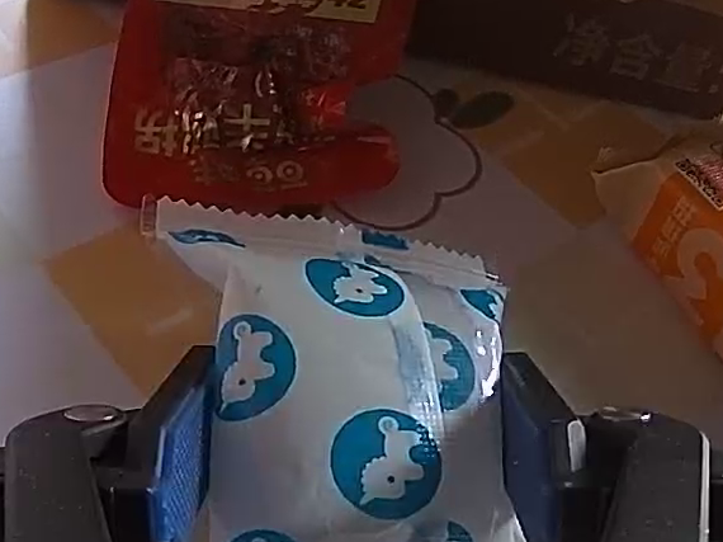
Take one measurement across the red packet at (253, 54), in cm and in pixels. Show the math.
True size ≈ 6.7 cm
Opposite edges: (118, 40), (395, 69)
Apparent size = √((395 - 118)² + (69 - 40)²) = 279 px
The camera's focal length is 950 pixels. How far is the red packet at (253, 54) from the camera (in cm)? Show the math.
Depth = focal length · true size / apparent size = 950 · 6.7 / 279 = 22.8 cm
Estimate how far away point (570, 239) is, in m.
0.224
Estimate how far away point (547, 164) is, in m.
0.242
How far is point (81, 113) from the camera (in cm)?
21.7
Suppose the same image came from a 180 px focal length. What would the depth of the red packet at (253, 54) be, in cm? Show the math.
Depth = focal length · true size / apparent size = 180 · 6.7 / 279 = 4.3 cm
